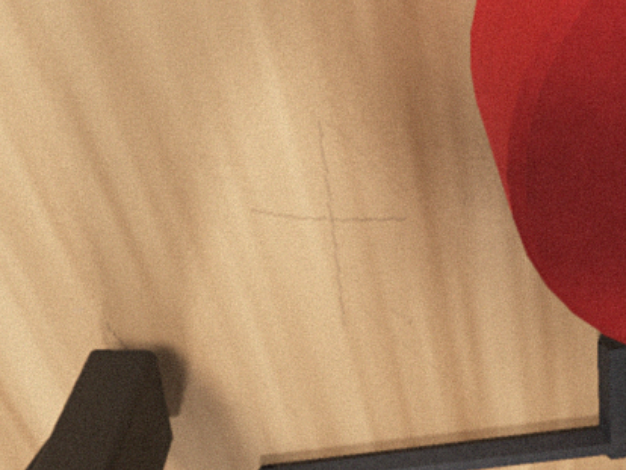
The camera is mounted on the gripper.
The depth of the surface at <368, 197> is 3.9 inches.
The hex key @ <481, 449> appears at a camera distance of 4.6 inches.
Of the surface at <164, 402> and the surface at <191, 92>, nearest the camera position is the surface at <191, 92>.
